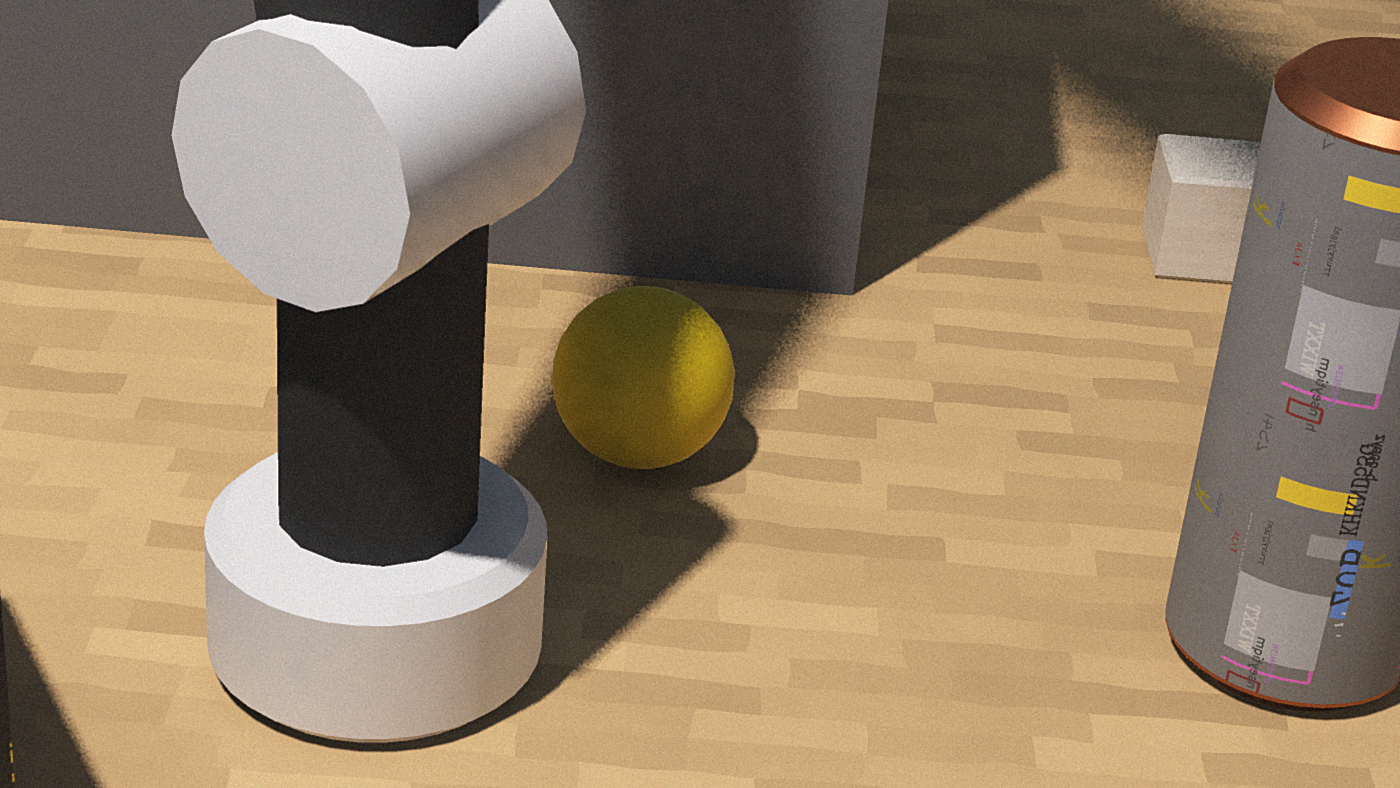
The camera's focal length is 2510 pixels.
The ball at pixel (643, 377) and the block at pixel (1198, 206): which of them is farther from the lens? Answer in a sentence.
Answer:
The block is the more distant one.
Please tell me the depth of point (44, 153) as seen from the camera. Tell me briefly.
Answer:
Roughly 66.8 centimetres.
Depth reading at point (538, 220)? Tell me briefly.
Answer:
Estimated at 67.2 centimetres.
What's the distance from my viewpoint to point (701, 246)? Tell me briefly.
Answer:
Roughly 67.4 centimetres from the viewpoint.
Can you tell how far point (495, 455) is from the camera? Answer in a sentence.
Answer:
I'd estimate 59.3 centimetres.
What's the 3D distance the block at pixel (1198, 206) to the ball at pixel (643, 377)? Tell me briefly.
Answer:
Straight line: 20.1 centimetres.
Say how far point (701, 246) is from point (907, 700). Tell me briefly.
Answer:
Straight line: 18.9 centimetres.
Tell me if point (907, 700) is nearer to the camera than 30 centimetres. (yes/no)
Answer:
No
